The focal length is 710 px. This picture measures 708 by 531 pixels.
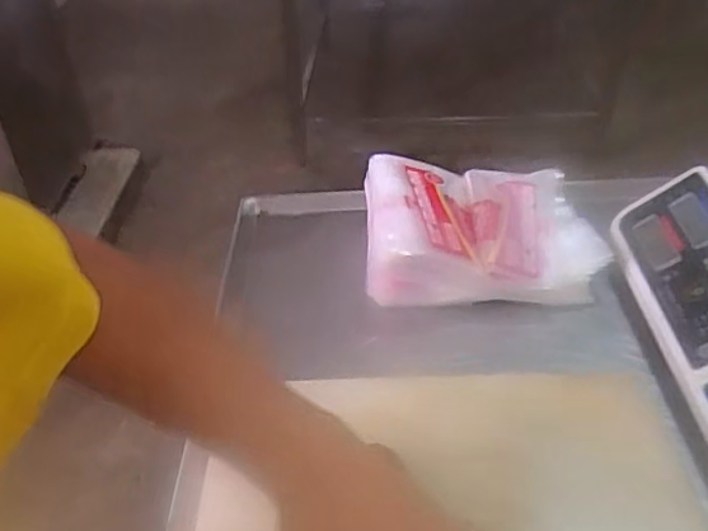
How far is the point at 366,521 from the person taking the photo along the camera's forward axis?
1.025ft

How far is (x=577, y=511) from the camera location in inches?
16.75

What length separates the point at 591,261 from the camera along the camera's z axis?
603 mm

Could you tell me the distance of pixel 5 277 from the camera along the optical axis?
11.42 inches

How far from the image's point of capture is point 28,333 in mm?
305

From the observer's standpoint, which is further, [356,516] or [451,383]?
[451,383]

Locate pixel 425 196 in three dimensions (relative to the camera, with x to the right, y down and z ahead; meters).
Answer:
(0.064, -0.062, 0.634)

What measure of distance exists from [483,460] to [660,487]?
0.355 feet

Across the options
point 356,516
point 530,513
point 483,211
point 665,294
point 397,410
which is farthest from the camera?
point 483,211

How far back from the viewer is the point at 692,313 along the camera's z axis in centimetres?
53.4

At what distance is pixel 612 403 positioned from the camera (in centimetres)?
48.6

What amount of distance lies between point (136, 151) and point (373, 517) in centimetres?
235.8

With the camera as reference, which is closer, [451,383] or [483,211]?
[451,383]

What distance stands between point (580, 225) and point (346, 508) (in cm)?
40.7

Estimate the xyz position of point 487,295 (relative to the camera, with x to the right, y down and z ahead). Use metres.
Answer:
(0.113, 0.025, 0.601)

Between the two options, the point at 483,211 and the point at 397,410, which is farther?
the point at 483,211

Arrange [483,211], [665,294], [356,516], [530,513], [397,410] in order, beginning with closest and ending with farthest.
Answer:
[356,516], [530,513], [397,410], [665,294], [483,211]

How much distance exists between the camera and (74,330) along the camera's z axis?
0.331 meters

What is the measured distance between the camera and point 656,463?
452 mm

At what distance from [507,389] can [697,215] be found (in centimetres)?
24.1

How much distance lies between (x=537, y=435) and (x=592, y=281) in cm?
17.9

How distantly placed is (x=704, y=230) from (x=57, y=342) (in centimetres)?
49.5

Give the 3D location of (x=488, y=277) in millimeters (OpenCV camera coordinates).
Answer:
(110, 10, 581)
